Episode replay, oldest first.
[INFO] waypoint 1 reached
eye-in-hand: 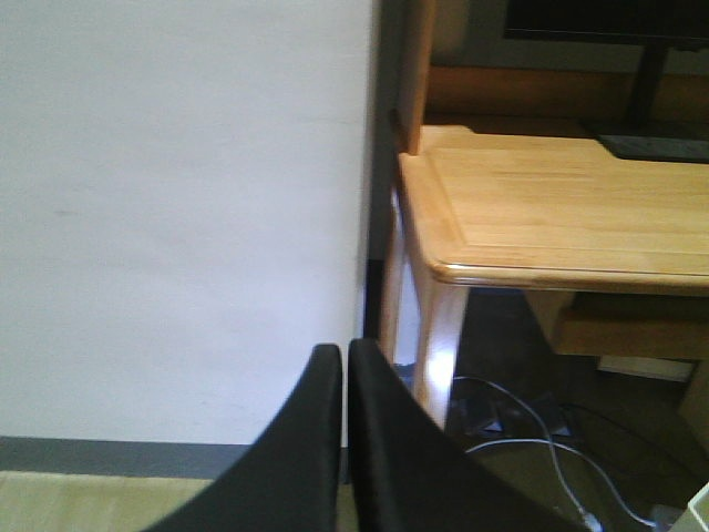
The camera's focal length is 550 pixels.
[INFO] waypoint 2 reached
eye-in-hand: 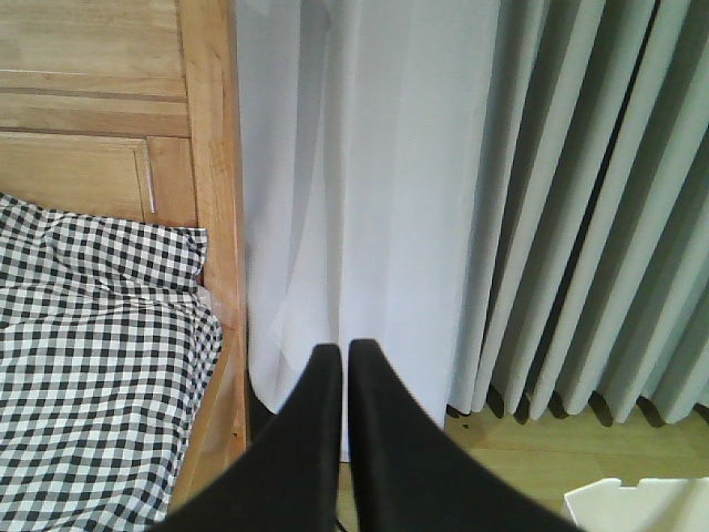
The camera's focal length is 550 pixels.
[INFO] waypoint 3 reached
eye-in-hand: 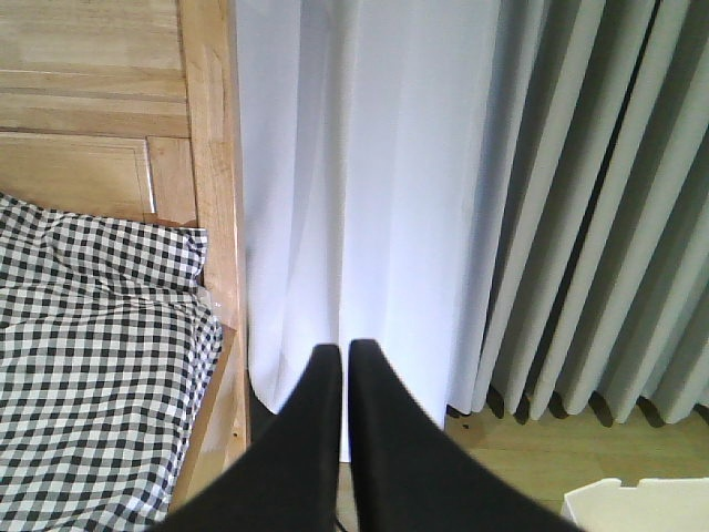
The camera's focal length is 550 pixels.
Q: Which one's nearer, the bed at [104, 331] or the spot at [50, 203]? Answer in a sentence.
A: That's the bed at [104, 331].
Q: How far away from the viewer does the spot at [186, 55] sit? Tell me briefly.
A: About 29.6 in from the camera.
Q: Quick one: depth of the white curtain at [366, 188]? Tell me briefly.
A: 36.0 in or so.
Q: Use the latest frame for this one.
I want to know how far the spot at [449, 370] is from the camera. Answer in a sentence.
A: The depth is 42.6 in.
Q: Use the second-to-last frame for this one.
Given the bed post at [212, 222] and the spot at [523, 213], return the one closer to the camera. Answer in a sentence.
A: The closer one is the bed post at [212, 222].
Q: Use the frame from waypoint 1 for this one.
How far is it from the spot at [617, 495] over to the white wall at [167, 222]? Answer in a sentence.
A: I get 42.0 in.
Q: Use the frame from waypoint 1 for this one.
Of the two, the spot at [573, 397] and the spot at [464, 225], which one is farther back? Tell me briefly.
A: Looks like the spot at [573, 397].
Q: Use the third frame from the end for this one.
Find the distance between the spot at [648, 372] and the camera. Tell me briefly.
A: Maybe 58.0 in.
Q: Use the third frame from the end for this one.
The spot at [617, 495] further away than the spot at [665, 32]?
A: Yes
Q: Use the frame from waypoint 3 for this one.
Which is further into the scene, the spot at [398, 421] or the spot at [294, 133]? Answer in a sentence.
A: The spot at [294, 133] sits farther back.
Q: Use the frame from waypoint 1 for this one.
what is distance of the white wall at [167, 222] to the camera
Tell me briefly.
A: 32.8 in from the camera.
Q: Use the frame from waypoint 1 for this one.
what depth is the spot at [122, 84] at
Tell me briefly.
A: Looks like 28.9 in.
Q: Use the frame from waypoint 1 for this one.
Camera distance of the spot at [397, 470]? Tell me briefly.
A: Estimated at 2.8 in.
